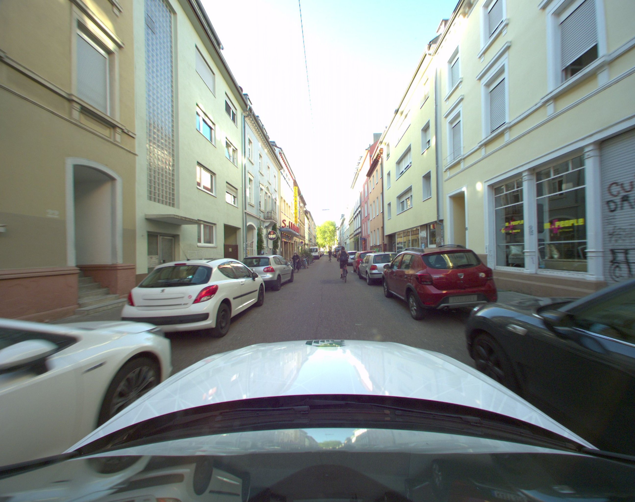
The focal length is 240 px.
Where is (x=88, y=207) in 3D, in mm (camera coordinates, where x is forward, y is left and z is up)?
(6961, 6837, 1209)

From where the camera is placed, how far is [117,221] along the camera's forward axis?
22.8ft

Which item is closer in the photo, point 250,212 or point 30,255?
point 30,255

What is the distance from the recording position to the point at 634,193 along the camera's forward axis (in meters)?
4.64

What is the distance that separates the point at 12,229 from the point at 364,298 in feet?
27.0

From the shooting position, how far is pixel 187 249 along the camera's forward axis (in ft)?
34.2

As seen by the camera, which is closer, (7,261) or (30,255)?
(7,261)

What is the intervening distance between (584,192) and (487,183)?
3.34 meters

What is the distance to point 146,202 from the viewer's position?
8066 millimetres

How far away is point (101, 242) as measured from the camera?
694 centimetres

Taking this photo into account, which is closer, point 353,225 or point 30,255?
point 30,255

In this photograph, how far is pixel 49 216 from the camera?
17.2ft

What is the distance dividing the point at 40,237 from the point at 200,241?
6.92m

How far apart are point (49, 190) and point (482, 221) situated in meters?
12.6

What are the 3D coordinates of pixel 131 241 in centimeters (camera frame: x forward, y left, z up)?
(742, 594, 26)

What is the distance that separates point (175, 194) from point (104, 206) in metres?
3.11

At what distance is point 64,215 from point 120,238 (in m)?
1.54

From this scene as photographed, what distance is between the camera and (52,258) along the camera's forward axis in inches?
208

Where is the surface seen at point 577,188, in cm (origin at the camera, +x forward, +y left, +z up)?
(572, -615, 146)

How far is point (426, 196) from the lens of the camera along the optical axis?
1385 centimetres

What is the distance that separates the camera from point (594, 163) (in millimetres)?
5276

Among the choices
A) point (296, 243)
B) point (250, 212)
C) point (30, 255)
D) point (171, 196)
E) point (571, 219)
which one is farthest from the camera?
point (296, 243)

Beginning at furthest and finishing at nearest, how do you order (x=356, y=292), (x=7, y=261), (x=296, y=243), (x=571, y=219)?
(x=296, y=243)
(x=356, y=292)
(x=571, y=219)
(x=7, y=261)
